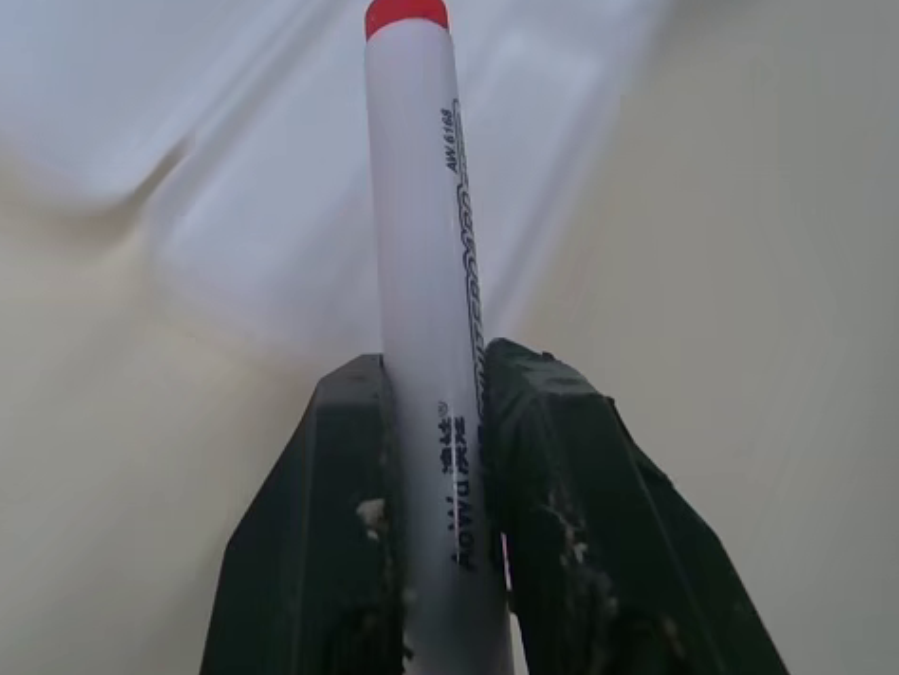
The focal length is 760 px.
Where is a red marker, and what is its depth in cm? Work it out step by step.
Pixel: (425, 291)
Edge pixels: (389, 379), (483, 371)
Size in the image = sqrt((483 - 389)^2 + (379 - 371)^2) = 94 px
True size: about 1.2 cm
Depth = focal length * true size / size in the image = 760 * 1.2 / 94 = 9.7 cm
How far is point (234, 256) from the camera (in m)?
0.19
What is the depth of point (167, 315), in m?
0.18
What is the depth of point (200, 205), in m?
0.19
